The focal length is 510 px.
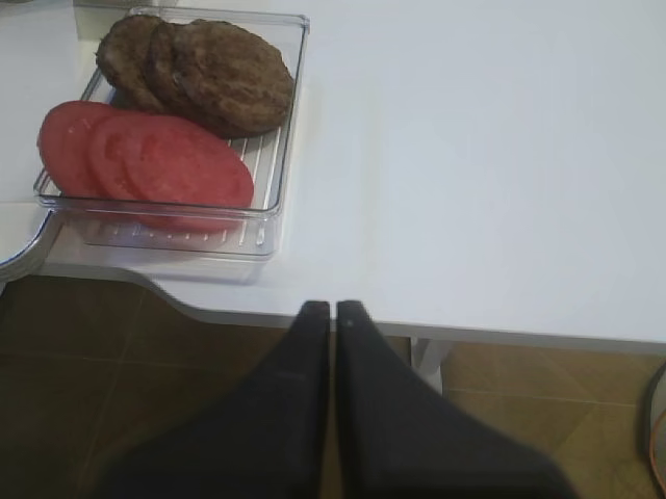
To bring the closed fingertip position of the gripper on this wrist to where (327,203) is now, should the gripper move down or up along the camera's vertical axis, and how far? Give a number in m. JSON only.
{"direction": "up", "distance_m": 0.046}

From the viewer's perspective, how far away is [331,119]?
39.2cm

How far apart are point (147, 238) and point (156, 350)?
868 millimetres

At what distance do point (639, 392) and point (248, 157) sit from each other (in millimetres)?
1089

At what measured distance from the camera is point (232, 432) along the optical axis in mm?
62

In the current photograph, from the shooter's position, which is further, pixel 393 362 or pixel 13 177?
pixel 13 177

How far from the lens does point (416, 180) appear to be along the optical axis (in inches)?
14.15

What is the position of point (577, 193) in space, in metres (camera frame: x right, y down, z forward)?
(0.169, -0.028, 0.358)

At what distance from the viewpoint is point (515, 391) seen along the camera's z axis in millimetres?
1072

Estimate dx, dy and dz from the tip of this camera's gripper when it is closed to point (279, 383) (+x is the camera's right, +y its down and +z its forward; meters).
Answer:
(-0.008, -0.002, -0.044)

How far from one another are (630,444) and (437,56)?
95.8 centimetres

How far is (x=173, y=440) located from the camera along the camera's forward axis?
0.197 feet

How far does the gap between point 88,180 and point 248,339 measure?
0.874 m

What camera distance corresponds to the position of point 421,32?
464mm

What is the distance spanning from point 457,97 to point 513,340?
0.206 meters

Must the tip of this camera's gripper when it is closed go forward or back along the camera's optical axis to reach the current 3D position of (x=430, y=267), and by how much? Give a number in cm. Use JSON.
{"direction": "forward", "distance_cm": 19.5}

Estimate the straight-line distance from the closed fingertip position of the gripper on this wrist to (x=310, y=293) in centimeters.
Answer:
18.1

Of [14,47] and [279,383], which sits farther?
[14,47]

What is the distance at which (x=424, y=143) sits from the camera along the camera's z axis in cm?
38.1

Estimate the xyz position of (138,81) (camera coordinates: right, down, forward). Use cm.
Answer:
(-13.2, -10.2, 34.3)

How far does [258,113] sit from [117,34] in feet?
0.378

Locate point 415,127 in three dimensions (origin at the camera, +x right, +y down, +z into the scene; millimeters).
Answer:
(61, -82, 391)

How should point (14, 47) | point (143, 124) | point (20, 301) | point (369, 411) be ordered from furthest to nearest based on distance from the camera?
point (20, 301)
point (14, 47)
point (143, 124)
point (369, 411)

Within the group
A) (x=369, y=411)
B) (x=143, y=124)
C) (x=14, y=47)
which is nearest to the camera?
(x=369, y=411)

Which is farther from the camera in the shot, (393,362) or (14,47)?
(14,47)

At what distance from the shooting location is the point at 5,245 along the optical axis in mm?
301

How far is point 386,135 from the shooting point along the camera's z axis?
384 mm
